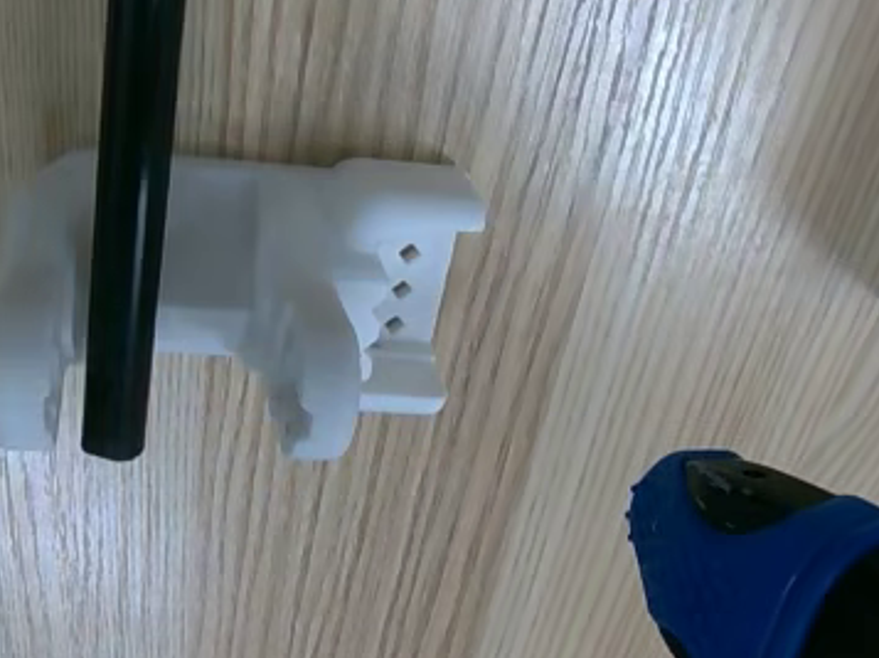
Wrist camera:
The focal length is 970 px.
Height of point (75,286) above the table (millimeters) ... 30
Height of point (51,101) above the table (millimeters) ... 0
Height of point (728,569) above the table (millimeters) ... 125
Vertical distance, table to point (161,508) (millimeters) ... 0
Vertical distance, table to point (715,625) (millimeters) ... 126
